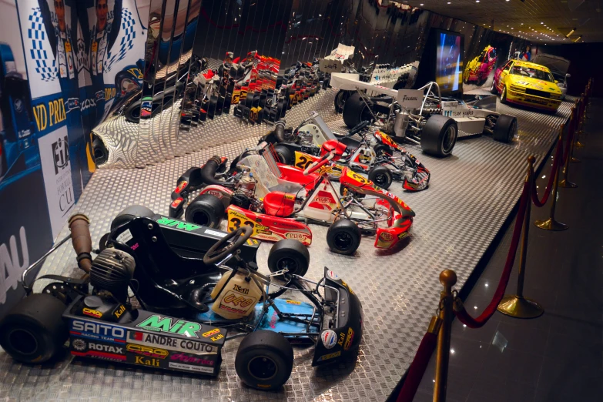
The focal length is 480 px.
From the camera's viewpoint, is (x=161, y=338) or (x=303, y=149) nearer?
(x=161, y=338)

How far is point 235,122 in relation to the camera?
7914 millimetres

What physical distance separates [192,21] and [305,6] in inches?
127

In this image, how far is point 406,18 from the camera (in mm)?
12984

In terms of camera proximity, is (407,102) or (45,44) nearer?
(45,44)

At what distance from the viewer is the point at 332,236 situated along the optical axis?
15.0 feet

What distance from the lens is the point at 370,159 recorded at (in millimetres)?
7023

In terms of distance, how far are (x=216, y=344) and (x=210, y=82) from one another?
504cm

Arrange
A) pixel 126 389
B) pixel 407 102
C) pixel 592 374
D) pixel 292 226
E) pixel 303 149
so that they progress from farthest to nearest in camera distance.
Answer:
1. pixel 407 102
2. pixel 303 149
3. pixel 292 226
4. pixel 592 374
5. pixel 126 389

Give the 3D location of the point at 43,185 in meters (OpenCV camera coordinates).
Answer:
(-1.93, -0.12, 3.63)

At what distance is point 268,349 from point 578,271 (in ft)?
12.3

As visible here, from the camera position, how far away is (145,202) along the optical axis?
5.04 meters

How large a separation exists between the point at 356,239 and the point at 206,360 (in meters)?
2.12

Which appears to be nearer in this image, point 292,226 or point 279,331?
point 279,331

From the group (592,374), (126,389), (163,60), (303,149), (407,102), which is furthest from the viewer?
(407,102)

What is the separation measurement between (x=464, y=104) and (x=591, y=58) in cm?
1874

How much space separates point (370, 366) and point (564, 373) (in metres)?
1.40

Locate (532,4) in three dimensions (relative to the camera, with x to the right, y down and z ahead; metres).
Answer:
(4.56, -3.88, 9.55)

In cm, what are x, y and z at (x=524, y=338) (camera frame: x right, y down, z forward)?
(173, 107, 375)

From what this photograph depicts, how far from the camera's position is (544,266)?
4.96 meters

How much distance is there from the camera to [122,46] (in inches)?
203

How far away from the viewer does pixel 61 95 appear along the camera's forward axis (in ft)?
13.3

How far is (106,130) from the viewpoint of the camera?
5316 millimetres
